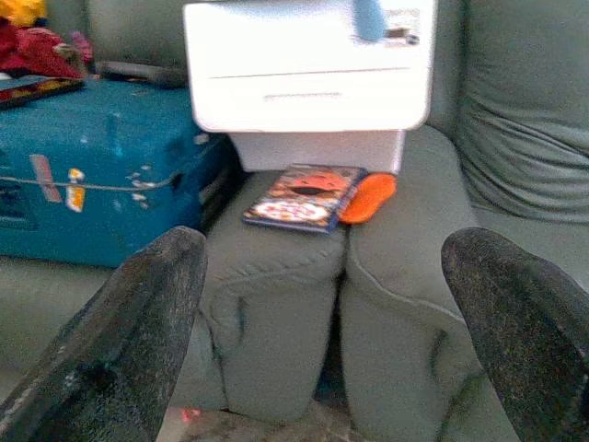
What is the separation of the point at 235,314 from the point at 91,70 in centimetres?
82.6

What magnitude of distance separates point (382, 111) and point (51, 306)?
64.9cm

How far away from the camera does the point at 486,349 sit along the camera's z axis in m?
0.08

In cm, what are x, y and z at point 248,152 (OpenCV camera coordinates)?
(-8.5, -12.2, 70.0)

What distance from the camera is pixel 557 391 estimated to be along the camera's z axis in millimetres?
61

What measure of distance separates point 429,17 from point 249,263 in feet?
1.36

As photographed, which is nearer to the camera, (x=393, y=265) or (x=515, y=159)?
(x=393, y=265)

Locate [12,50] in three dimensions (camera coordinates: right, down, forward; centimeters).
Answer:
(-66.3, -39.2, 86.8)

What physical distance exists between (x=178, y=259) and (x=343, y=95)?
0.51 meters

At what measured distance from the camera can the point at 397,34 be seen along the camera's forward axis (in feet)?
1.66

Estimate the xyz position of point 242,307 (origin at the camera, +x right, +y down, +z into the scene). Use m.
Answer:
(-0.082, 0.144, 0.590)

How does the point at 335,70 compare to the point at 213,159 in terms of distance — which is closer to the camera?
the point at 335,70

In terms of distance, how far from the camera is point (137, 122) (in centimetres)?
56.5

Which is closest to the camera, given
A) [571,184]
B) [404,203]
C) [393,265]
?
[393,265]

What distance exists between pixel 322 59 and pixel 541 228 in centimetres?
62.7

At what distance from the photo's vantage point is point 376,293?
0.50 metres

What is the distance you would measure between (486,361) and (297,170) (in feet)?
1.94

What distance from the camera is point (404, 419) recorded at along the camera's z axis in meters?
0.69

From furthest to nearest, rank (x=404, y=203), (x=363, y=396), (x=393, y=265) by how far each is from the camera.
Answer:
(x=363, y=396) → (x=404, y=203) → (x=393, y=265)

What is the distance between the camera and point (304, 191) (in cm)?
59.4

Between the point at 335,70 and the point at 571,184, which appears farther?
the point at 571,184

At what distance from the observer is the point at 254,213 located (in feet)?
1.82

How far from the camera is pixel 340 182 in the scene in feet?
1.98
